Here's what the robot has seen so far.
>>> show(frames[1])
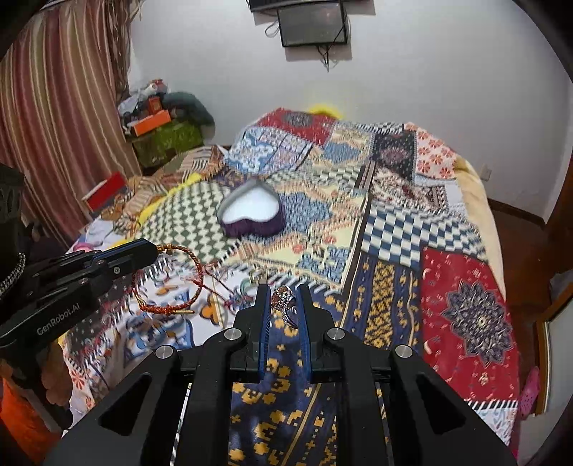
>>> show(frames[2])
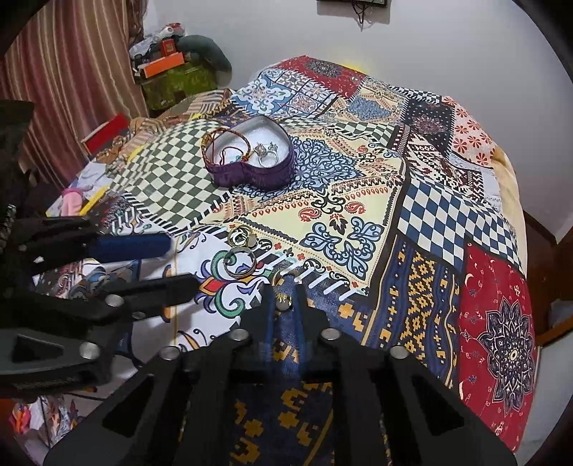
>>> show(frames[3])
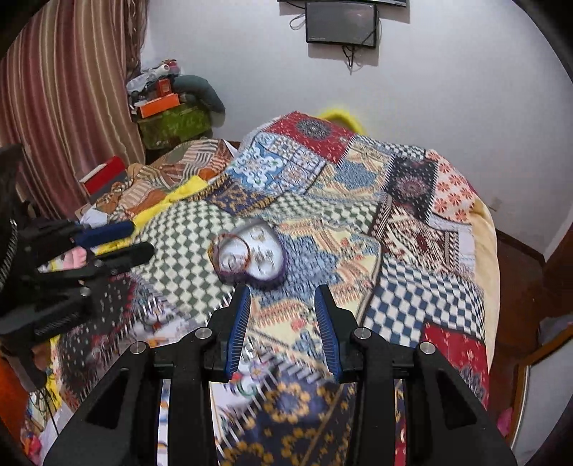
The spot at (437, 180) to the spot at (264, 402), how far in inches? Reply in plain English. About 25.9 inches.
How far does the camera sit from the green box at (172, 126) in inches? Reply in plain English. 50.9 inches.
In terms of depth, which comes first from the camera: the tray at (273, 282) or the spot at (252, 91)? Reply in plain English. That's the tray at (273, 282).
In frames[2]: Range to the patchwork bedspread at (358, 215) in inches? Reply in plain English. The patchwork bedspread at (358, 215) sits about 6.7 inches away.
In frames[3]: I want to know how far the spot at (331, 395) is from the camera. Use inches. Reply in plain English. Roughly 6.6 inches from the viewpoint.
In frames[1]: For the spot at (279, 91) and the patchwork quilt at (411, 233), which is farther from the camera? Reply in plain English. Looks like the spot at (279, 91).
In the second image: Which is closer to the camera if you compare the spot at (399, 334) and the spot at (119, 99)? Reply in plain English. Pretty sure it's the spot at (399, 334).
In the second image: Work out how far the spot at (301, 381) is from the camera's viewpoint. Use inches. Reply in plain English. 3.8 inches from the camera.
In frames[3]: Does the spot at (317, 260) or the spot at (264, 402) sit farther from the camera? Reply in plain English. The spot at (317, 260).
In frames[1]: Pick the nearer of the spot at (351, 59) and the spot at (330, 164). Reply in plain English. The spot at (330, 164).
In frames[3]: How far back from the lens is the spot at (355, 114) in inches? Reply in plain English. Looks like 45.6 inches.
